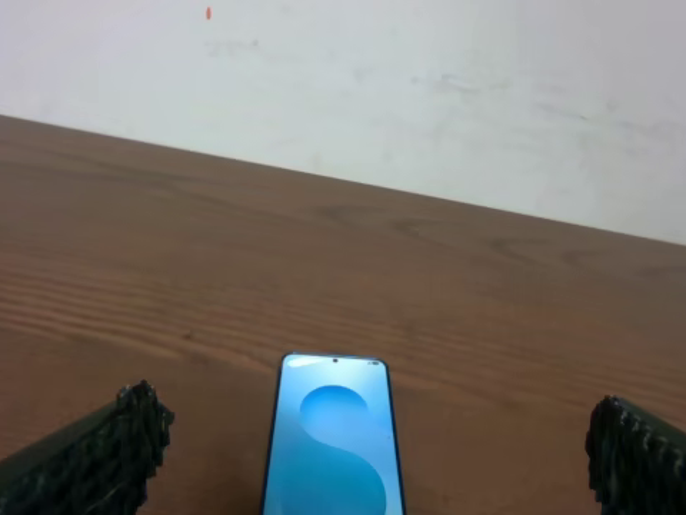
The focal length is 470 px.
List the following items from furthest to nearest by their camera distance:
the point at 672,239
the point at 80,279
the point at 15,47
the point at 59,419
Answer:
the point at 672,239
the point at 15,47
the point at 80,279
the point at 59,419

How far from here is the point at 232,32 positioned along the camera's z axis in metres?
0.53

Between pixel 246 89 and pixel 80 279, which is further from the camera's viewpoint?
pixel 246 89

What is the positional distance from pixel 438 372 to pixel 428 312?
2.78 inches

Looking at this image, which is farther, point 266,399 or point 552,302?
point 552,302

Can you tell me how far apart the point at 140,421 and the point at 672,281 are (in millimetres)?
614

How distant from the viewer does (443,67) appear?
530 mm

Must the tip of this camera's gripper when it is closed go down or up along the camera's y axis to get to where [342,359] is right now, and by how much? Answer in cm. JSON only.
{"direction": "down", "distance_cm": 3.7}

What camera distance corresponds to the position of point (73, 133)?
595mm

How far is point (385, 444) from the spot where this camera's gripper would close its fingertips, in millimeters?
195

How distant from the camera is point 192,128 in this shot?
1.937 feet

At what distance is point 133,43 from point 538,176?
1.689 ft

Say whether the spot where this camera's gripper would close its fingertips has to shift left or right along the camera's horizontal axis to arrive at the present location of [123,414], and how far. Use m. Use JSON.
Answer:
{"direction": "left", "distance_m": 0.047}

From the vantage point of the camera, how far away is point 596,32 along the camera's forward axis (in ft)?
1.64

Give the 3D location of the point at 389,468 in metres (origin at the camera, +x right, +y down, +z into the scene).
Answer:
(0.027, 0.119, 0.260)

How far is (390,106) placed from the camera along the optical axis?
1.829ft

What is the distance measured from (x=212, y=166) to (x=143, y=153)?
83 millimetres

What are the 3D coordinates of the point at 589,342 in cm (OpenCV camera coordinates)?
(22.1, 7.6, 39.9)

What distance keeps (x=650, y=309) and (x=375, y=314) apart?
1.001 ft

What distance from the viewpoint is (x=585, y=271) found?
51.3 centimetres

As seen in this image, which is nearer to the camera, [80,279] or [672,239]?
[80,279]

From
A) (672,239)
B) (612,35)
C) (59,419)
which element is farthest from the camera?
(672,239)

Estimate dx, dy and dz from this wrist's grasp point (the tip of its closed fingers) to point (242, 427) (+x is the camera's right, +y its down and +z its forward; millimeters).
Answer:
(-66, 67, 186)

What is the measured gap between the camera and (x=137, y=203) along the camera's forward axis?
1.571 ft

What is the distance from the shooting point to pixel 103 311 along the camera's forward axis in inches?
13.59

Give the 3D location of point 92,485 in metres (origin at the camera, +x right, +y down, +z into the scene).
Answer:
(-0.043, 0.039, 0.082)

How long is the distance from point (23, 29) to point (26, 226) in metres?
0.28
